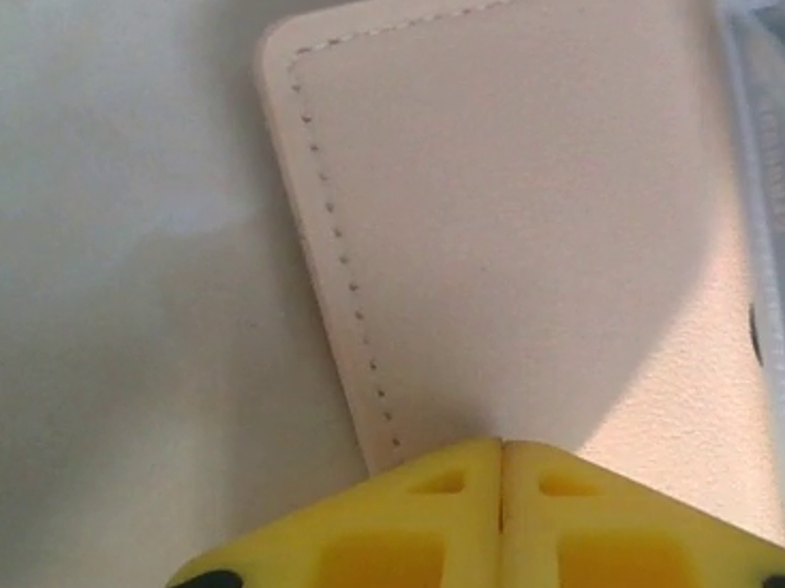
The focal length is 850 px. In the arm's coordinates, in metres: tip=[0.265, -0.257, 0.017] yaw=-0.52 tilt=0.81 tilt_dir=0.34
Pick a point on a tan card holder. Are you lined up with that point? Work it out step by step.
Tan card holder: pixel (503, 142)
Going straight down, the gripper lands at: (473, 478)
Offset right in the image ≈ -0.002 m
Offset up in the image ≈ 0.039 m
Image right, in the arm's axes = (cos(yaw), sin(yaw)) = (cos(-0.52), sin(-0.52)) = (0.868, -0.497)
Image up, in the arm's axes = (-sin(yaw), cos(yaw)) = (0.497, 0.868)
Move = offset right * image right + offset up * image up = -0.002 * (0.868, -0.497) + 0.039 * (0.497, 0.868) = (0.018, 0.035) m
Goal = tip + move = (0.265, -0.257) + (0.018, 0.035) = (0.283, -0.222) m
Length of the move = sqrt(0.018^2 + 0.035^2) = 0.039 m
Lined up (within 0.02 m)? 0.039 >= 0.02, so no
